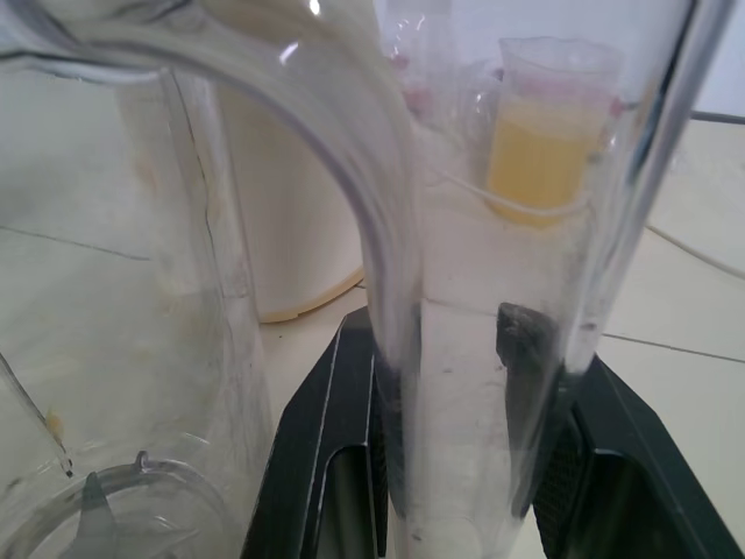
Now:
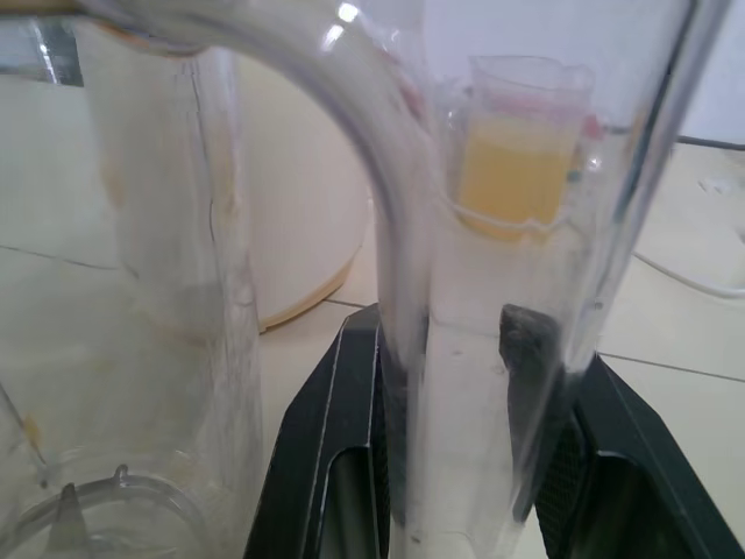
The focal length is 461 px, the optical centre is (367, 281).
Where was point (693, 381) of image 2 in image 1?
[715, 364]
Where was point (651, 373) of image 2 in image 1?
[673, 356]
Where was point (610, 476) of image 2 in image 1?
on the gripper
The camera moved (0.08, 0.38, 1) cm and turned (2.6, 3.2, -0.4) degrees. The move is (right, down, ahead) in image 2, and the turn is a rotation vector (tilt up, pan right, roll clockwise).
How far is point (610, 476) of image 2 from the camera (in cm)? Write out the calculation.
Match in image 1: it moves with the camera, so can't triangulate
Depth ≈ 6.1 cm
